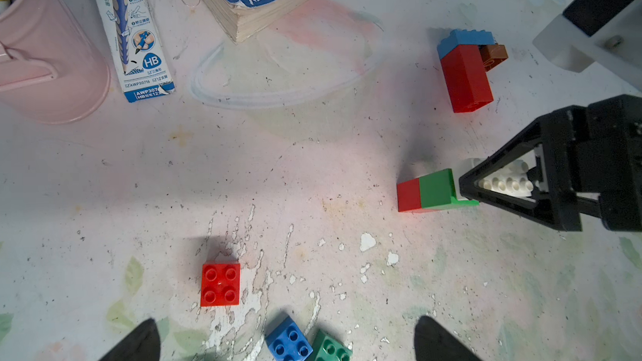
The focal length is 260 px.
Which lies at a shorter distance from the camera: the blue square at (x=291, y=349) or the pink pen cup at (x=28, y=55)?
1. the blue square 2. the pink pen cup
2

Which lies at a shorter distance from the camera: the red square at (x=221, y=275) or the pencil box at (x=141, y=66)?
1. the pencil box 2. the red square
2

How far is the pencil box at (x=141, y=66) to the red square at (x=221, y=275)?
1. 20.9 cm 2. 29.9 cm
1

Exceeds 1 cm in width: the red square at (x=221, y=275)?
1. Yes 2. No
1

